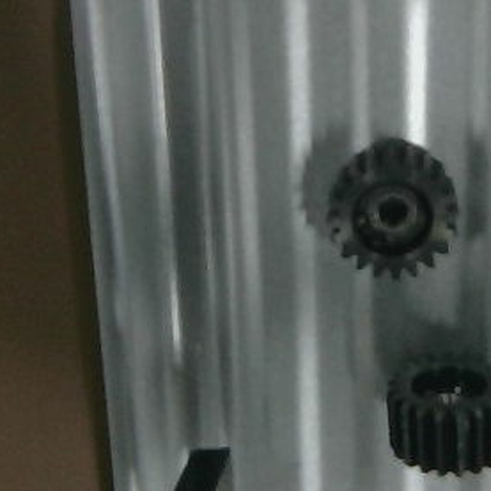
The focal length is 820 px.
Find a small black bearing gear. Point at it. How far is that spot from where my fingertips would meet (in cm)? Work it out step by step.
Where the fingertips would meet: pixel (424, 481), depth ~ 16.0 cm
Small black bearing gear: pixel (392, 206), depth ~ 13.7 cm
Forward = object depth - fingertip depth = 13.7 - 16.0 = -2.3 cm
Right of the fingertips ~ -0.7 cm
Down from the fingertips ~ -5.4 cm
Straight-line distance = sqrt(forward**2 + right**2 + down**2) = sqrt((-2.3)**2 + (-0.7)**2 + (-5.4)**2) = 5.9 cm
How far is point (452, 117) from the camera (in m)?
0.142
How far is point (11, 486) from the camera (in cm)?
17.0
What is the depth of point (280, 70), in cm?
14.3
